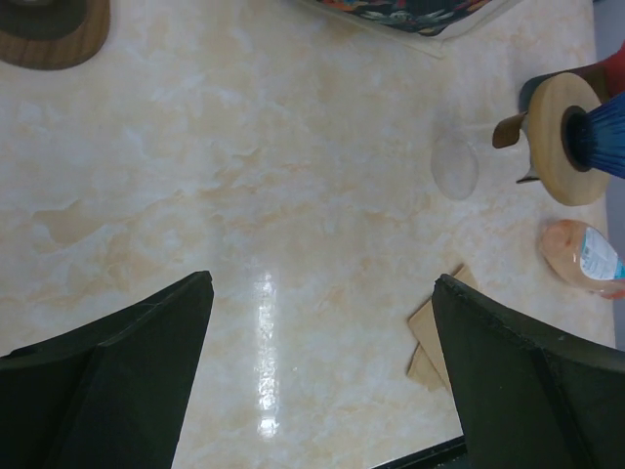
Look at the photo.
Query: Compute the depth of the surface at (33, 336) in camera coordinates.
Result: Relative to the camera, the surface at (33, 336) sits at a depth of 10 inches.
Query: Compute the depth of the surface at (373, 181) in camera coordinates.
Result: Relative to the camera, the surface at (373, 181) sits at a depth of 16 inches.
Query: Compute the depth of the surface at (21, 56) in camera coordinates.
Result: Relative to the camera, the surface at (21, 56) sits at a depth of 10 inches.
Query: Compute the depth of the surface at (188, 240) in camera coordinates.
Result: Relative to the camera, the surface at (188, 240) sits at a depth of 12 inches.
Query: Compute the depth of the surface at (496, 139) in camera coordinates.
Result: Relative to the camera, the surface at (496, 139) sits at a depth of 15 inches.
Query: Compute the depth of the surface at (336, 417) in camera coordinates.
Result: Relative to the camera, the surface at (336, 417) sits at a depth of 14 inches.
